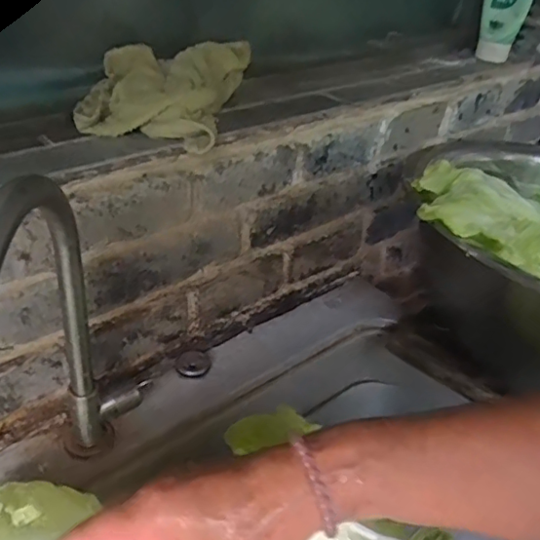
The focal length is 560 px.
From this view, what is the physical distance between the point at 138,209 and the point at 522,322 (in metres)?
0.35

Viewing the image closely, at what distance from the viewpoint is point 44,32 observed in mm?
1672

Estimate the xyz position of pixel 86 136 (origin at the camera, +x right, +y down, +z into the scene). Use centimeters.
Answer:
(-15.1, -11.0, 45.8)

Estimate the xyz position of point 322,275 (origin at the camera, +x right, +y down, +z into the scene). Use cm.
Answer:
(6.5, 0.7, 68.9)

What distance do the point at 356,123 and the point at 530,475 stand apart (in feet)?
1.35

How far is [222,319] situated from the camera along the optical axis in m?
0.62

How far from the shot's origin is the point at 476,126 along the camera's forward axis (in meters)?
0.76

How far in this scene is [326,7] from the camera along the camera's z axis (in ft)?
4.54

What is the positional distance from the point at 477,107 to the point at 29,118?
21.77 inches

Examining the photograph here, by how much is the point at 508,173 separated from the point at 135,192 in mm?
532

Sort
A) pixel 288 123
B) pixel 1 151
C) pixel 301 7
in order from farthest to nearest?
pixel 301 7, pixel 288 123, pixel 1 151

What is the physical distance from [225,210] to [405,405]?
37.2cm

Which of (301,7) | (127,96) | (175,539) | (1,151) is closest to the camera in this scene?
(175,539)

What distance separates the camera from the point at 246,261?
586mm

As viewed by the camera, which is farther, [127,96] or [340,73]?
[340,73]

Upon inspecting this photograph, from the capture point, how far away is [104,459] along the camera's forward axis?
48.7 cm

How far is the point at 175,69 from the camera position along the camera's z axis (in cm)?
49.8

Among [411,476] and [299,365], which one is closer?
[411,476]

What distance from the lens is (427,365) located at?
587 mm

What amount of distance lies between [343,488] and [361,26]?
4.294ft

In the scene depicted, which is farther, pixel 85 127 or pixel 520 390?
pixel 520 390

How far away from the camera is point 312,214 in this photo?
619 millimetres

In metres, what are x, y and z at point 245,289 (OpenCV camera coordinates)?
(-0.027, 0.022, 0.608)
